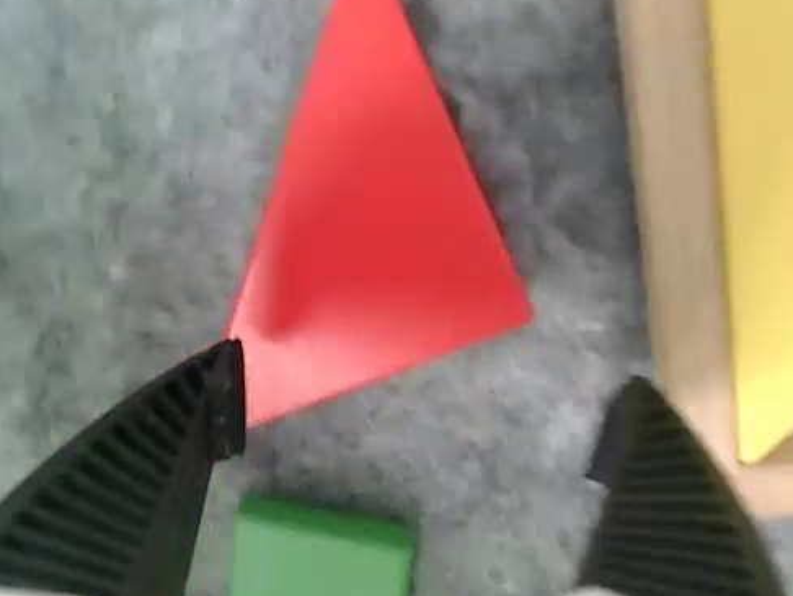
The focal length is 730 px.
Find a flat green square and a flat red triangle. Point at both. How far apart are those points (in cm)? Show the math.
Flat green square: at (320, 570), depth ~ 14.4 cm
Flat red triangle: at (376, 216), depth ~ 12.8 cm
Difference in the image plane ~ 6.9 cm
Depth difference = 14.4 - 12.8 = 1.6 cm
Total distance = sqrt(difference in the image plane**2 + depth difference**2) = sqrt(6.9**2 + 1.6**2) = 7.1 cm
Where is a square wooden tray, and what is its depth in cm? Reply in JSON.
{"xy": [663, 151], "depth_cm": 11.4}
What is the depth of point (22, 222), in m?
0.148
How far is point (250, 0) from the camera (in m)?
0.126
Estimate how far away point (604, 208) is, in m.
0.122
